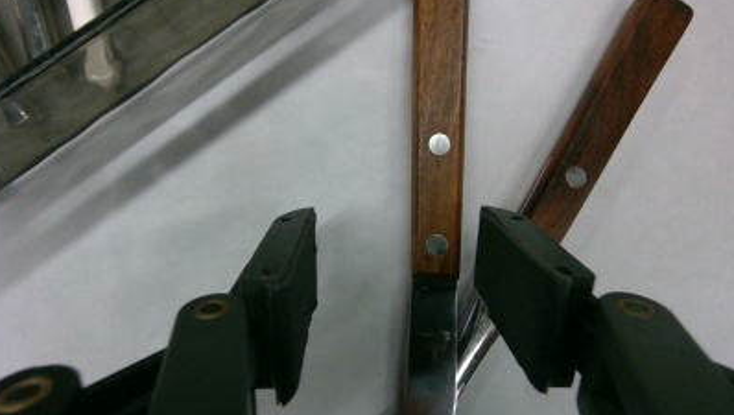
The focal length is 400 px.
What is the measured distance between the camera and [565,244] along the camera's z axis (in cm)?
12.1

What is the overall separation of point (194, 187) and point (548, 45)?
0.380 ft

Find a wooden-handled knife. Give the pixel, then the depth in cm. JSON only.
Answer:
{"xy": [439, 146], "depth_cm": 11.1}

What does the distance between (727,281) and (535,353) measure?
0.306ft

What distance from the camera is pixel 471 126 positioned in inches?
4.79

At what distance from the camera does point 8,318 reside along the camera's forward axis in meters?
0.11

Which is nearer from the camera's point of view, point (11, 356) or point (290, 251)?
point (290, 251)

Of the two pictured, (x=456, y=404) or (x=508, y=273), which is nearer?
(x=508, y=273)

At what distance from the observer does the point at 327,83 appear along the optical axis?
0.397ft

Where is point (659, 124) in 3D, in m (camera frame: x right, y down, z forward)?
(0.090, -0.026, 0.123)

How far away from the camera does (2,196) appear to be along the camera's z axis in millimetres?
115

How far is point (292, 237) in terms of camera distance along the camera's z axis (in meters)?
0.08

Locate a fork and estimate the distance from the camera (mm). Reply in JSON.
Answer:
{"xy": [611, 118], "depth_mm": 114}

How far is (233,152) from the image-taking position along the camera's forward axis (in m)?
0.12

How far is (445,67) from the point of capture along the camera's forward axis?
0.11 metres

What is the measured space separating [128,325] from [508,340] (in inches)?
4.11

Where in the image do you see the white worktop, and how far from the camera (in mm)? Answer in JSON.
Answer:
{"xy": [203, 201], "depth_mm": 118}

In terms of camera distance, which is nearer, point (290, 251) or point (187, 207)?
point (290, 251)

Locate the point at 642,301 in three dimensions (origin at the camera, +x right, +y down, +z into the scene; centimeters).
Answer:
(4.6, 1.6, 6.6)

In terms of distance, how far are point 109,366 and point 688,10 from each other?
0.20m
